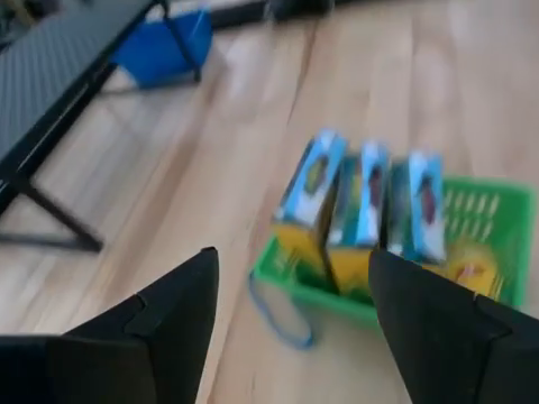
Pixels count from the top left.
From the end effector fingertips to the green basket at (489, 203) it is 19 cm.
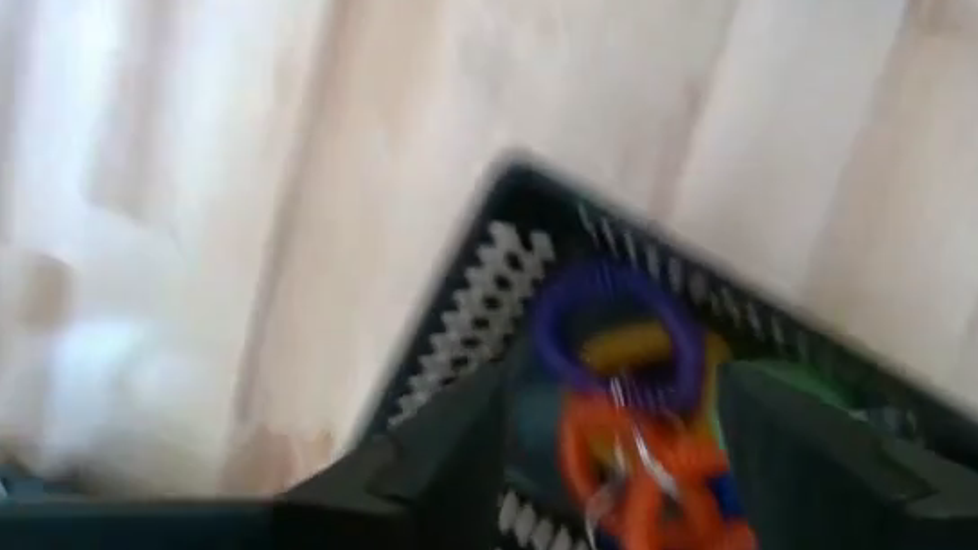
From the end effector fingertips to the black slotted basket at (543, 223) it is 7 cm.
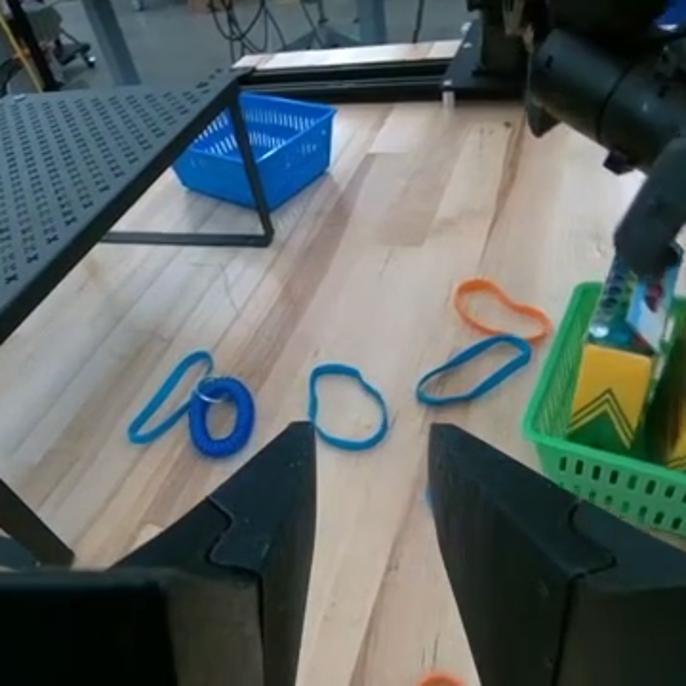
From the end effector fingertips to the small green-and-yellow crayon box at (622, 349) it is 16 cm.
